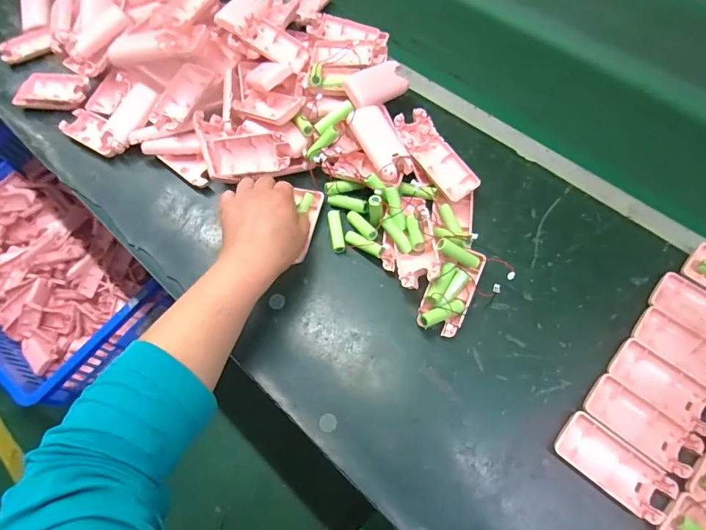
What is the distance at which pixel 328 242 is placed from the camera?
488 millimetres

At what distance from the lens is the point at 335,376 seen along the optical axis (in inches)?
16.76

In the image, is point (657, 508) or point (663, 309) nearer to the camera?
point (657, 508)

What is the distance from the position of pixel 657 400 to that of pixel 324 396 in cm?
31.8

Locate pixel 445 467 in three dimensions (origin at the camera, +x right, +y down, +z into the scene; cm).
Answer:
(8.6, 18.7, 38.4)

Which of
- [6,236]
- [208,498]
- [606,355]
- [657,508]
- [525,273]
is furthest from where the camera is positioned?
[6,236]

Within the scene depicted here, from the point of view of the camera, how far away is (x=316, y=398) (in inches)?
16.45

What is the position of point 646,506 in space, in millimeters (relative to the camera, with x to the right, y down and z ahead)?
(252, 207, 356)

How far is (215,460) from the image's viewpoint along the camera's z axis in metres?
0.980

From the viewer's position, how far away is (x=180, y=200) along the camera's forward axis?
1.687 feet

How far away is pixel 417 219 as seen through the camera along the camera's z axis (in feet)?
1.513

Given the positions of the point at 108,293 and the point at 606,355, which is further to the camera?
the point at 108,293

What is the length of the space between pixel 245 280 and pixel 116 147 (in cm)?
30.8

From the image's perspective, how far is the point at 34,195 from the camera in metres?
1.099

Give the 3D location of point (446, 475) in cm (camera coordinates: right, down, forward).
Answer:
(8.6, 19.3, 38.1)

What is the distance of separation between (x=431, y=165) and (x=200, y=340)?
0.314m

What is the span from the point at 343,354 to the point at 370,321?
0.045 m

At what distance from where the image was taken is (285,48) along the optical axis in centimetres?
54.7

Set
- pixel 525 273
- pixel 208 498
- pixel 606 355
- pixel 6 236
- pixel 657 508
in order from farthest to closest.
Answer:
pixel 6 236 > pixel 208 498 > pixel 525 273 > pixel 606 355 > pixel 657 508

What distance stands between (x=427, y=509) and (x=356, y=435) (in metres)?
0.088

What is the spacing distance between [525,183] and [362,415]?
33.3 centimetres

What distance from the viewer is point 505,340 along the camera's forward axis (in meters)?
0.432

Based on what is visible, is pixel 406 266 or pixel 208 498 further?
pixel 208 498
